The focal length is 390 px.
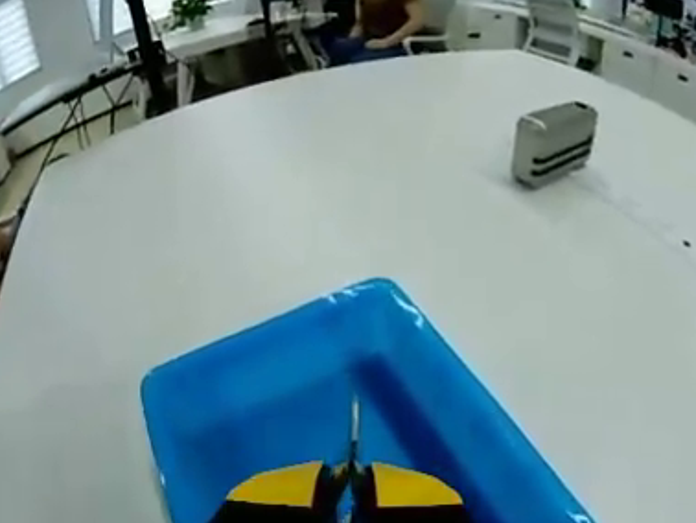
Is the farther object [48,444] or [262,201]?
[262,201]

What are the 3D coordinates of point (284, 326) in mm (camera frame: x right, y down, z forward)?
(-27, 28, 164)

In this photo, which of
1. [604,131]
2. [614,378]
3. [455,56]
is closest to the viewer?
[614,378]

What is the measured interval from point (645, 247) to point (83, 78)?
2.721 feet

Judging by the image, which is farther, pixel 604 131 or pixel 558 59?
pixel 558 59

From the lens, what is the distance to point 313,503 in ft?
0.25

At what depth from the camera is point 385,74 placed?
64.7 cm

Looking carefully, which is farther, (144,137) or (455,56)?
(455,56)

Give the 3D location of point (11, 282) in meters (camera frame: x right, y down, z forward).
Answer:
(-0.334, 0.017, 0.280)

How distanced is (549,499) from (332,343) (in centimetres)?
11.9

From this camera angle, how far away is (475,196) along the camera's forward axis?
1.063ft

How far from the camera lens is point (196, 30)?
2119 mm

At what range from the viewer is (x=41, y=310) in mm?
249

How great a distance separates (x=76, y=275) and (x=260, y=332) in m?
0.23

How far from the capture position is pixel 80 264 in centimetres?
29.0

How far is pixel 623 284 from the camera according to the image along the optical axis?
0.764 feet

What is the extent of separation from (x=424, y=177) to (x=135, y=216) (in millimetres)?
281

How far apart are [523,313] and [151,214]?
32.8 cm

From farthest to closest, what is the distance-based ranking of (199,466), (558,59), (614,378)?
1. (558,59)
2. (614,378)
3. (199,466)

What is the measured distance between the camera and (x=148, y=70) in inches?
26.72

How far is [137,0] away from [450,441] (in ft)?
2.91

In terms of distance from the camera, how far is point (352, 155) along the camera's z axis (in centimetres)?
39.3

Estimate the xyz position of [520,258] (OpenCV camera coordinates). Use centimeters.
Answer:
(12.4, -0.3, 26.1)
